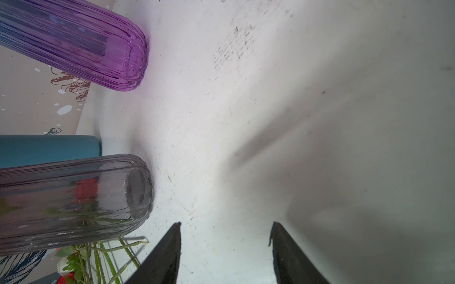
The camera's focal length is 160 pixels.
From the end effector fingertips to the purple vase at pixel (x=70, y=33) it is 29 cm.
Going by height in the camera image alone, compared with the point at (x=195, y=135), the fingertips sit lower.
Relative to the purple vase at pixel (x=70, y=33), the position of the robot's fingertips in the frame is lower.
